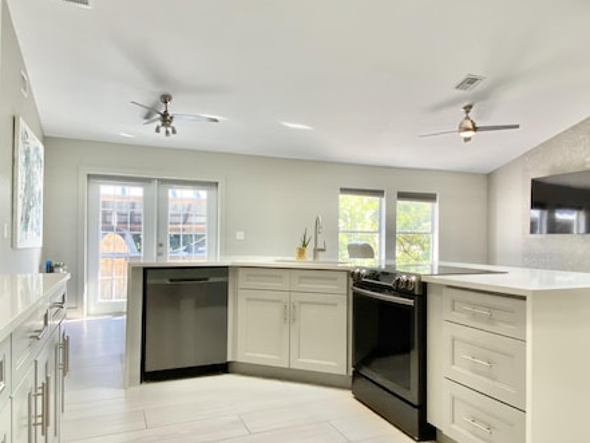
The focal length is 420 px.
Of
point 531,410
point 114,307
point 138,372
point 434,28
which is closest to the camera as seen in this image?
point 531,410

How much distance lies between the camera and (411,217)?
7.28m

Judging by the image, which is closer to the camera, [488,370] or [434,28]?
[488,370]

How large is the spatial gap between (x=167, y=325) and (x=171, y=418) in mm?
745

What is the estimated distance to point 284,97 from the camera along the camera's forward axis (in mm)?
4702

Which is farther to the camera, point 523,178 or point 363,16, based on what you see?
point 523,178

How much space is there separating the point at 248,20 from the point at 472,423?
3.17 metres

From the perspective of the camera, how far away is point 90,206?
19.1 feet

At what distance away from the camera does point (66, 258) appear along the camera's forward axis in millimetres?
5683

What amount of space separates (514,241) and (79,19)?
6.81 meters

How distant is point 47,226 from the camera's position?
5.61 metres

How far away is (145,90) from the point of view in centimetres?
446

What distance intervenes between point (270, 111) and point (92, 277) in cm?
327

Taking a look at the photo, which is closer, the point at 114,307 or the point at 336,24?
the point at 336,24

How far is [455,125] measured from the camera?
5.46m

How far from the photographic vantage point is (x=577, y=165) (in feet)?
19.7

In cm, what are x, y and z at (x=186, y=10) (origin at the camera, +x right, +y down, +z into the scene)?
(-80, -157, 327)

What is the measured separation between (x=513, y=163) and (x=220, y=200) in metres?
4.96

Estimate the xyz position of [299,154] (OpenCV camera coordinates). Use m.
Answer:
(0.08, -1.01, 6.49)

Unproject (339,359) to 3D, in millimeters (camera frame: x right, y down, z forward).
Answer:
(314, 967, 2892)

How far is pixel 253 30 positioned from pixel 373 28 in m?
0.99

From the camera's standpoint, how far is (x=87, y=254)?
5779mm

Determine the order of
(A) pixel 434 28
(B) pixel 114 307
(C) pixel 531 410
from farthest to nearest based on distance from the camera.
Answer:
(B) pixel 114 307 → (A) pixel 434 28 → (C) pixel 531 410
